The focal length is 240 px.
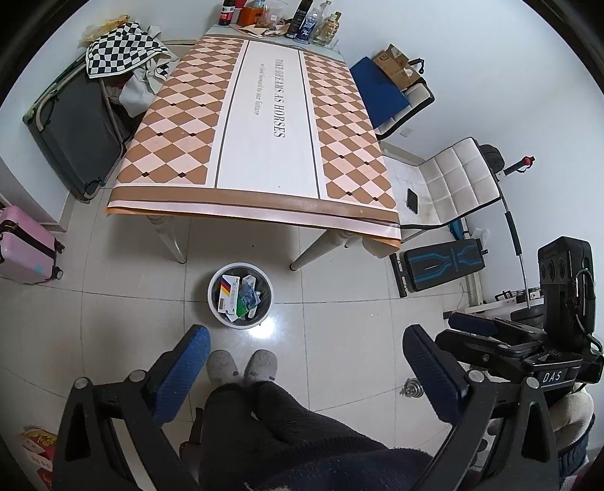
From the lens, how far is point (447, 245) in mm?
1624

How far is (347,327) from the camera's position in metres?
1.200

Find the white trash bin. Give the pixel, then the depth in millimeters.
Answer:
[241, 295], 833 millimeters

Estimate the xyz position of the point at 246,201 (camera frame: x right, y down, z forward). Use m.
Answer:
(-0.104, -0.084, 0.430)

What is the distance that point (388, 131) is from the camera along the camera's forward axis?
4.175 feet

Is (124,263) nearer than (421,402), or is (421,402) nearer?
(124,263)

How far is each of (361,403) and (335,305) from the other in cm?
60.4

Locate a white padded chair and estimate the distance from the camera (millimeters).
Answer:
[452, 185], 1141 millimeters

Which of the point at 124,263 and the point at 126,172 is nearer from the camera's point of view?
the point at 126,172

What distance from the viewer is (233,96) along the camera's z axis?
539mm

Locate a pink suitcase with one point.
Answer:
[24,246]

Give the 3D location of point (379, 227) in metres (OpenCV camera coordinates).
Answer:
(0.186, -0.044, 0.544)

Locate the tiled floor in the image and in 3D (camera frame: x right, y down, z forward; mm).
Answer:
[341,323], at (211, 413, 1197)

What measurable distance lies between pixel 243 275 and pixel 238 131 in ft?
1.869

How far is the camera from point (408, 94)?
1106mm

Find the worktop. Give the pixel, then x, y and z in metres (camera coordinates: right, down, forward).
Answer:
[265,124], at (-0.092, -0.305, 0.530)

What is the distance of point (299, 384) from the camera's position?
0.997 m

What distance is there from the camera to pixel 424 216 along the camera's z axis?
1158 millimetres

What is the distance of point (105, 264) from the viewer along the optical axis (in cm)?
82.3

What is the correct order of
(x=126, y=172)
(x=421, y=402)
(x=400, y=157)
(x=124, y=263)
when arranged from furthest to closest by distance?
1. (x=400, y=157)
2. (x=421, y=402)
3. (x=124, y=263)
4. (x=126, y=172)

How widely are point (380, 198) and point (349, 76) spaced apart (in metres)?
0.719

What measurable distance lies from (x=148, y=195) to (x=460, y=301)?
2.205 meters
